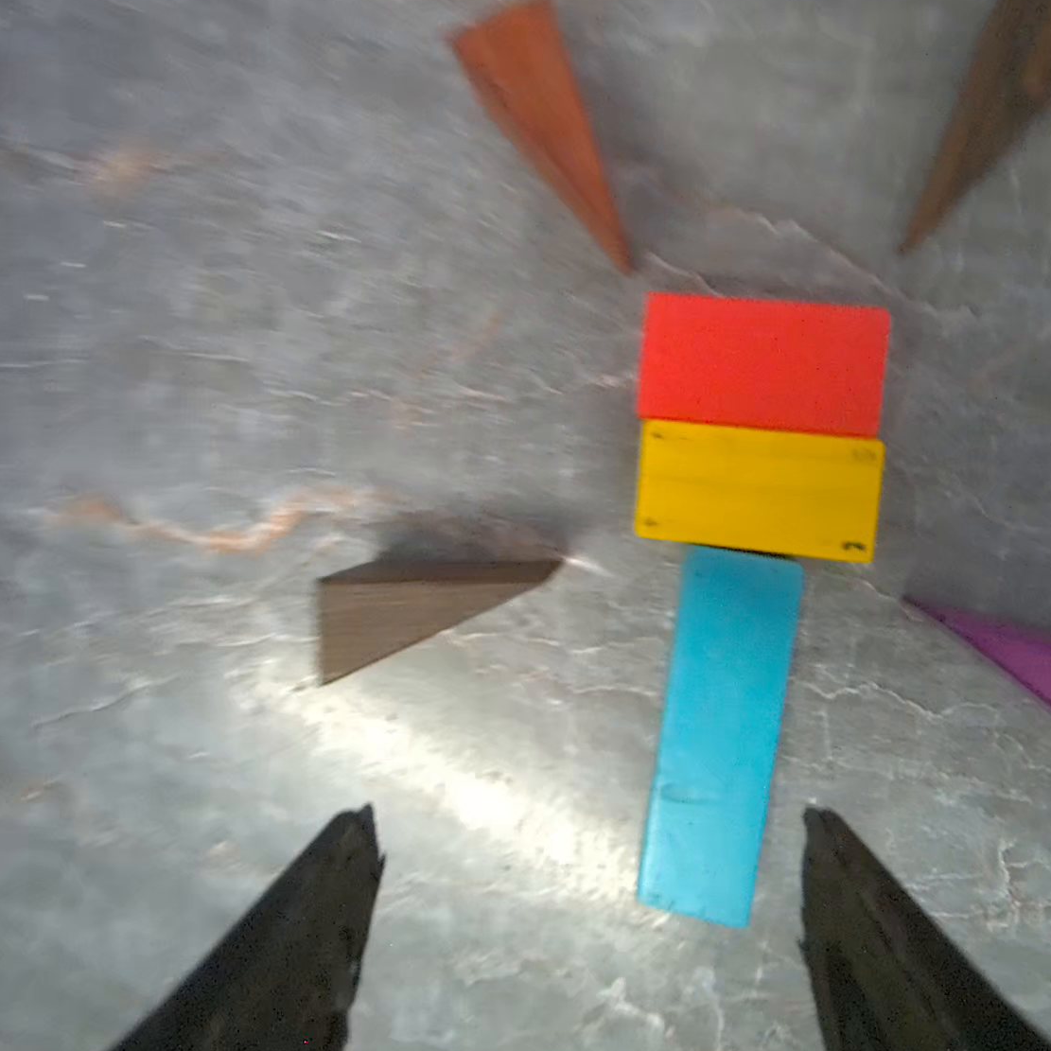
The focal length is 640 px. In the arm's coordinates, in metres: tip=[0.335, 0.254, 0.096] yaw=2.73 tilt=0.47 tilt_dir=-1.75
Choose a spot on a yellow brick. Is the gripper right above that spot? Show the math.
Yellow brick: pixel (753, 490)
Going straight down, the gripper lands at: (612, 688)
Error right in the image ≈ 0.036 m
Error up in the image ≈ 0.053 m
Image right, in the arm's axes = (cos(yaw), sin(yaw)) = (cos(2.73), sin(2.73)) = (-0.916, 0.400)
Image up, in the arm's axes = (-sin(yaw), cos(yaw)) = (-0.400, -0.916)
Move = error right * image right + error up * image up = 0.036 * (-0.916, 0.400) + 0.053 * (-0.400, -0.916) = (-0.054, -0.034) m
Target = tip + move = (0.335, 0.254) + (-0.054, -0.034) = (0.281, 0.220) m
Distance to move = sqrt((-0.054)^2 + (-0.034)^2) = 0.064 m
Lined up (within 0.02 m)? 0.064 >= 0.02, so no
